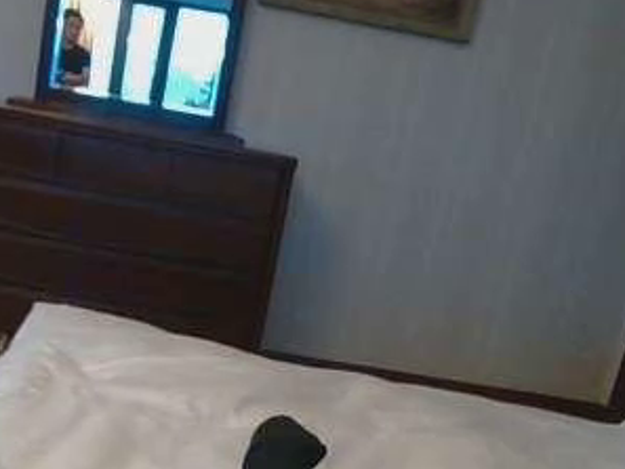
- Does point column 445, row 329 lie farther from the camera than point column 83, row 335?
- yes
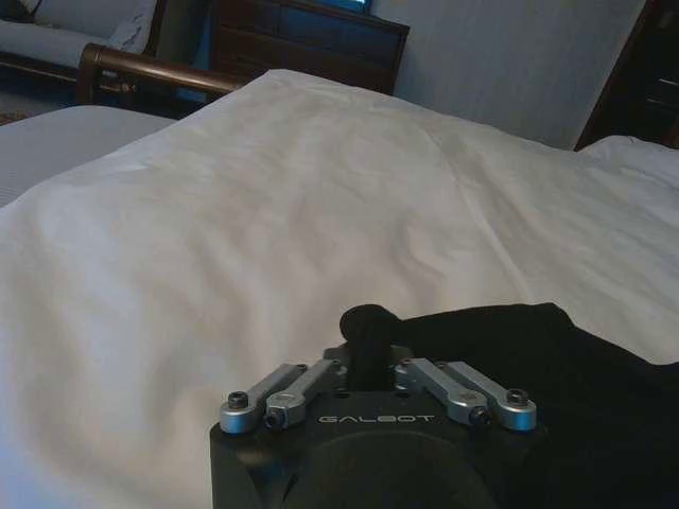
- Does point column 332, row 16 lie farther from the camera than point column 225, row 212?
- yes
